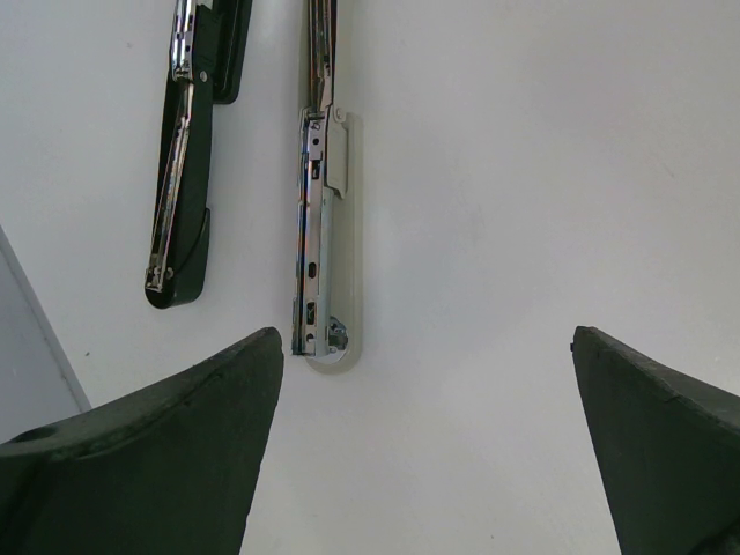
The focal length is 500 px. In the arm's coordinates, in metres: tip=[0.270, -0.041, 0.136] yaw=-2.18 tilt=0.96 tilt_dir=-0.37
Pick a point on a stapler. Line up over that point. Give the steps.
Stapler: pixel (211, 29)
Going straight down, the gripper lands at: (503, 322)
Error right in the image ≈ -0.169 m
Error up in the image ≈ 0.174 m
Image right, in the arm's axes = (cos(yaw), sin(yaw)) = (cos(-2.18), sin(-2.18)) = (-0.572, -0.820)
Image up, in the arm's axes = (-sin(yaw), cos(yaw)) = (0.820, -0.572)
Move = error right · image right + error up · image up = -0.169 · (-0.572, -0.820) + 0.174 · (0.820, -0.572) = (0.239, 0.039) m
New position = tip + move = (0.270, -0.041) + (0.239, 0.039) = (0.509, -0.002) m
Distance to move = √(0.239² + 0.039²) = 0.242 m
Lined up before moving (within 0.02 m)? 0.242 ≥ 0.02, so no
